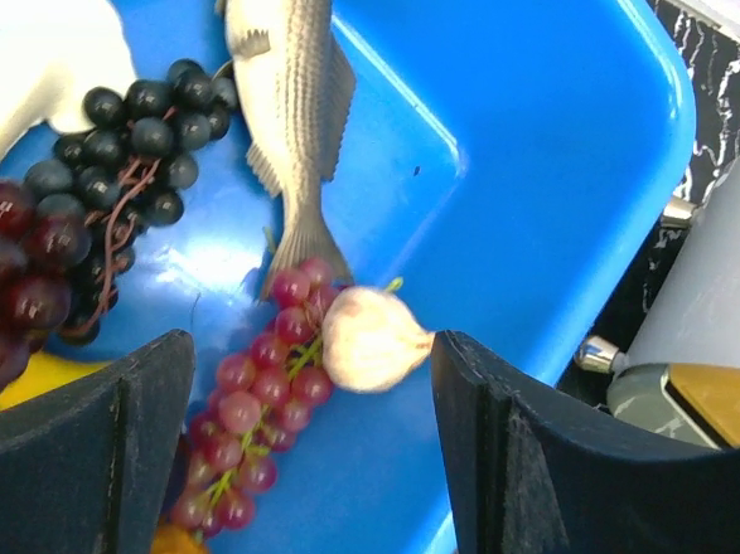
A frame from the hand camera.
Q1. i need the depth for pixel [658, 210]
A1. 24 centimeters, roughly.

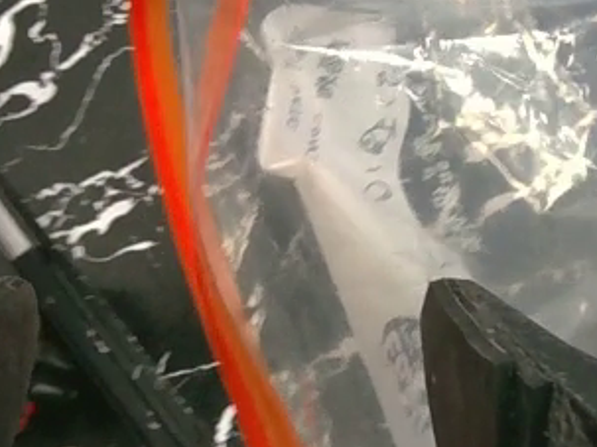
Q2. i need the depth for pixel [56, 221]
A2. 43 centimeters, roughly.

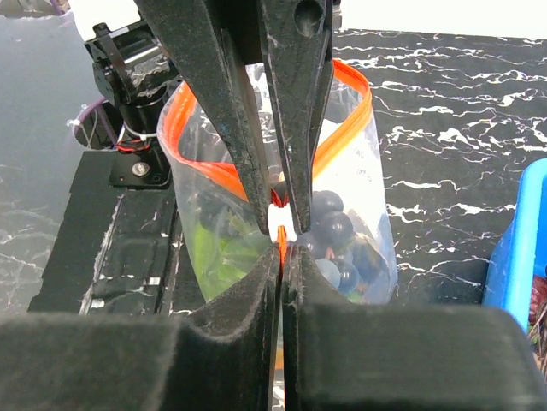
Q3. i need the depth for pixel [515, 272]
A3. 26 centimeters, roughly.

